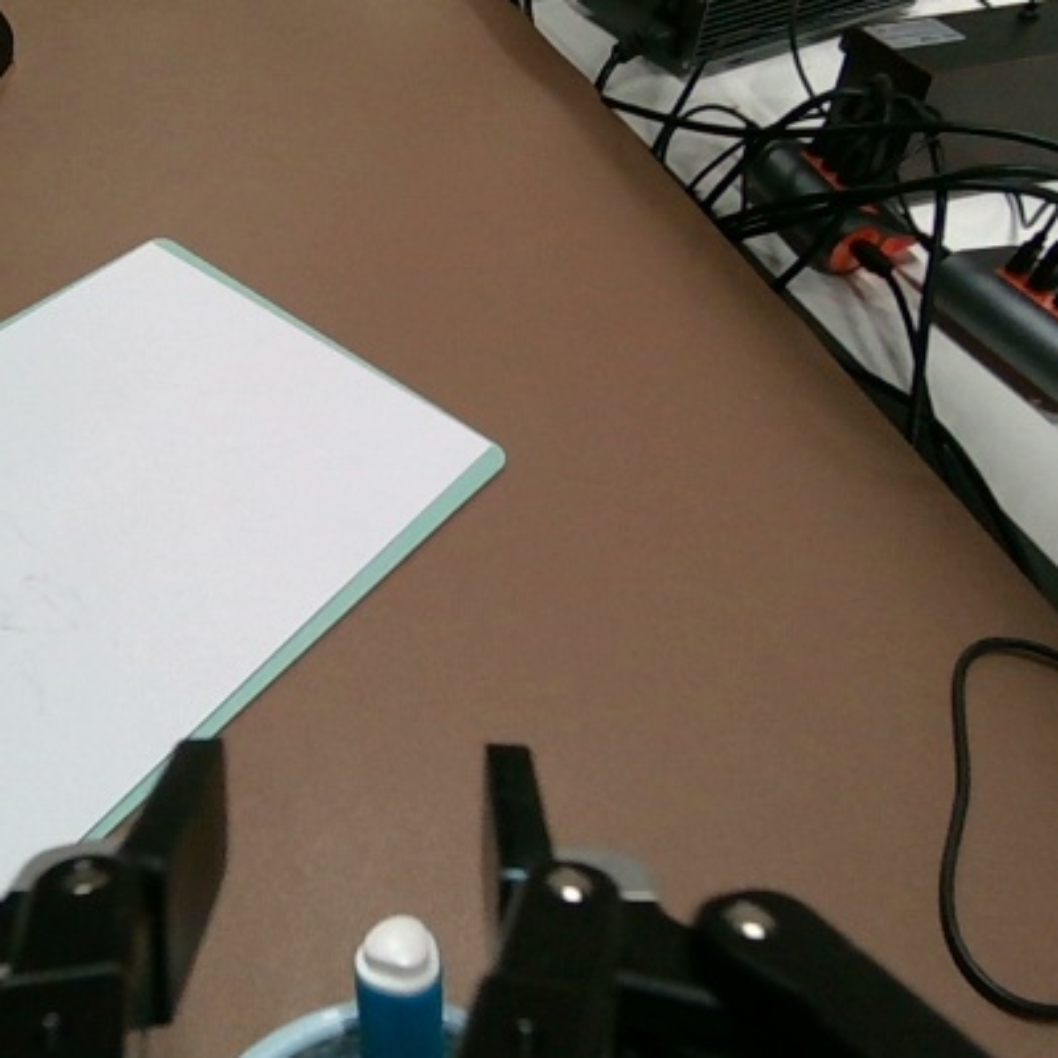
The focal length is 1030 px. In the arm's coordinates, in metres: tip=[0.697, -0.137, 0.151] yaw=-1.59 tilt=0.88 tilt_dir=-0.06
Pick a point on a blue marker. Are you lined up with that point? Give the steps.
Blue marker: at (398, 990)
Going straight down, the gripper lands at: (359, 1042)
Offset right in the picture ≈ 0.007 m
Offset up in the picture ≈ -0.017 m (measured in the arm's xy plane; from this camera angle, the point appears above the landing spot)
Picture right, in the arm's axes = (cos(yaw), sin(yaw)) = (cos(-1.59), sin(-1.59)) = (-0.019, -1.000)
Picture up, in the arm's axes = (-sin(yaw), cos(yaw)) = (1.000, -0.019)
Move = offset right · picture right + offset up · picture up = 0.007 · (-0.019, -1.000) + (-0.017) · (1.000, -0.019) = (-0.017, -0.007) m
Target = tip + move = (0.697, -0.137) + (-0.017, -0.007) = (0.680, -0.144) m
Length of the move = √((-0.017)² + (-0.007)²) = 0.018 m
Lined up (within 0.02 m)? 0.018 < 0.02, so yes
